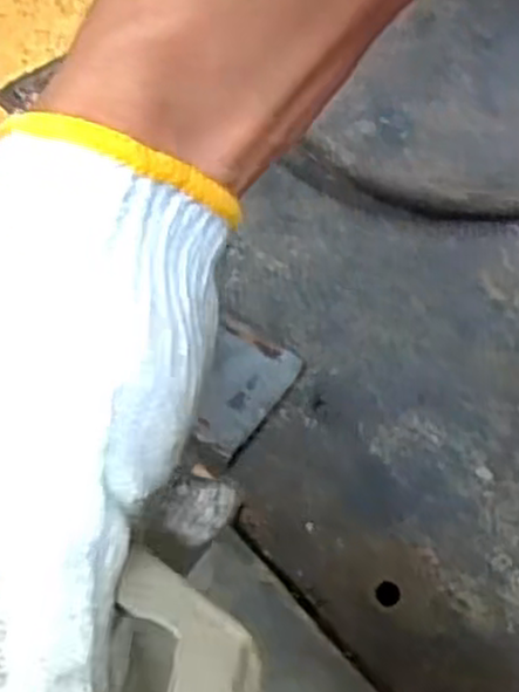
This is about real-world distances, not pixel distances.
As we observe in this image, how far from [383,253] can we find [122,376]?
392 mm

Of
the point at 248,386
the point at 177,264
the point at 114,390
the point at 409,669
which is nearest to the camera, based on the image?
the point at 114,390

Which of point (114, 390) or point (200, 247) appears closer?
point (114, 390)

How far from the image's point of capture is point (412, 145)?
57.9 centimetres

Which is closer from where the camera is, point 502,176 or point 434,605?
point 434,605

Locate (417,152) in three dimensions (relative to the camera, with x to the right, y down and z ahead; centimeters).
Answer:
(10.2, -12.5, 57.6)

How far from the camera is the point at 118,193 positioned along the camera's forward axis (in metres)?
0.192

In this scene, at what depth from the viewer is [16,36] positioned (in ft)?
2.021

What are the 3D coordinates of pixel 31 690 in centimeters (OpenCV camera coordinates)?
(-3.9, 5.9, 16.7)

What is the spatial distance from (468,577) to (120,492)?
0.339m

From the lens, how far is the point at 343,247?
55.5 centimetres

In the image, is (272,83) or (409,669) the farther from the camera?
(409,669)

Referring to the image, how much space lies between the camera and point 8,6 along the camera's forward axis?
0.625 m

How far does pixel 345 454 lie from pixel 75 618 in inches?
13.66

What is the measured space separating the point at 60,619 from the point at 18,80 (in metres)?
0.507

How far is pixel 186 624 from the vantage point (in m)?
0.182

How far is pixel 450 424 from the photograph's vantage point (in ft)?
1.668

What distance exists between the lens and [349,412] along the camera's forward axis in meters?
0.517

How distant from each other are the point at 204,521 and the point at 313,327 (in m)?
0.330

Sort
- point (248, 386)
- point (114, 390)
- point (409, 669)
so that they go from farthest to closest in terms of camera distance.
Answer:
1. point (248, 386)
2. point (409, 669)
3. point (114, 390)

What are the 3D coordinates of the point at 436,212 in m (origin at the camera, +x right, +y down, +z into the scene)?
(0.109, -0.082, 0.553)

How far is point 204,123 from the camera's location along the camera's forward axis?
0.678 feet

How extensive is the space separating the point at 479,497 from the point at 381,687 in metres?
0.109
